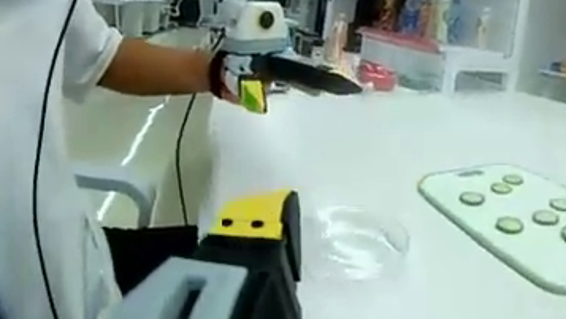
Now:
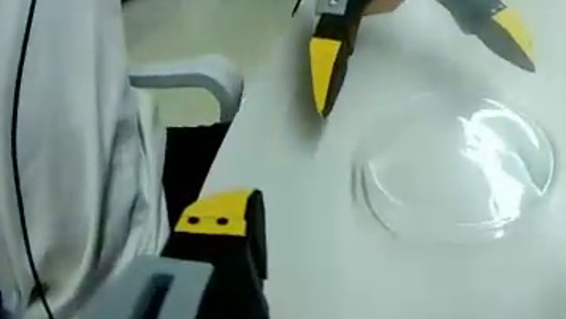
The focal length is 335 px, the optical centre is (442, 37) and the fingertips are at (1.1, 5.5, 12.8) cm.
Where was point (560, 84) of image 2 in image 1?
[403, 196]
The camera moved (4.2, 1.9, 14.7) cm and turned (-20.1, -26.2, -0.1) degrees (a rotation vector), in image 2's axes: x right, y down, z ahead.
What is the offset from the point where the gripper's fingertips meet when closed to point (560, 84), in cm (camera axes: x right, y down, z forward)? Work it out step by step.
Same point in image 1: (403, 196)
Lens distortion: too large to triangulate
Depth ~ 26.2 cm
Right of the camera ~ 9.7 cm
Down from the camera ~ 3.9 cm
Offset = (right, down, depth) - fingertips = (9.7, 3.9, 26.2) - (1.1, 5.5, 12.8) = (8.6, -1.6, 13.4) cm
Between the fingers? no
